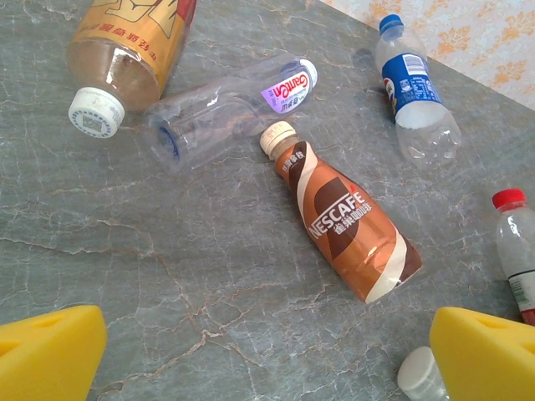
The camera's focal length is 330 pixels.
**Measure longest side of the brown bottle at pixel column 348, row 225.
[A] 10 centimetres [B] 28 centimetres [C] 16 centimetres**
C

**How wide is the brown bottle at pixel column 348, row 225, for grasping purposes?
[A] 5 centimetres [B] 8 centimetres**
A

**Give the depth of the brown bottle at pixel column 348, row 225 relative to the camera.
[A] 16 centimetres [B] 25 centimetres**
B

